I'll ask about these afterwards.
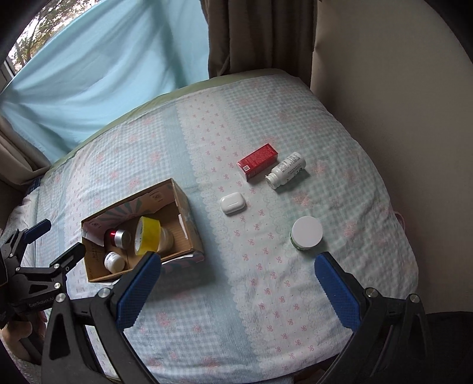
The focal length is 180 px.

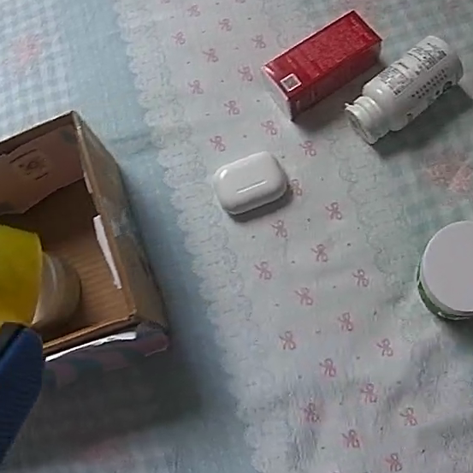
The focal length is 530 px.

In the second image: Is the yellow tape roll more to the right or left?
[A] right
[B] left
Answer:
B
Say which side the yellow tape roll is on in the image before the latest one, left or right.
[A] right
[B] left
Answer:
B
